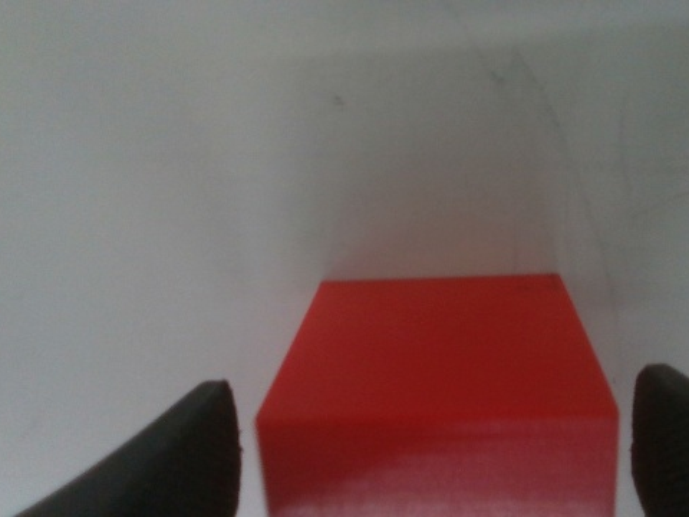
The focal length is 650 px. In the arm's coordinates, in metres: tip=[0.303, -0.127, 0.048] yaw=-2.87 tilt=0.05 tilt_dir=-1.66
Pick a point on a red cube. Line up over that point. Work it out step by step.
Red cube: at (442, 381)
Spot straight below the gripper: (441, 428)
Offset right in the picture ≈ 0.001 m
Offset up in the picture ≈ 0.013 m
Picture right, in the arm's axes = (cos(yaw), sin(yaw)) = (cos(-2.87), sin(-2.87)) = (-0.963, -0.268)
Picture up, in the arm's axes = (-sin(yaw), cos(yaw)) = (0.268, -0.963)
Move = offset right × picture right + offset up × picture up = 0.001 × (-0.963, -0.268) + 0.013 × (0.268, -0.963) = (0.003, -0.013) m
Goal = tip + move = (0.303, -0.127) + (0.003, -0.013) = (0.306, -0.140) m
Distance to move = √(0.003² + (-0.013)²) = 0.013 m
Lined up already (within 0.02 m)? 0.013 < 0.02, so yes
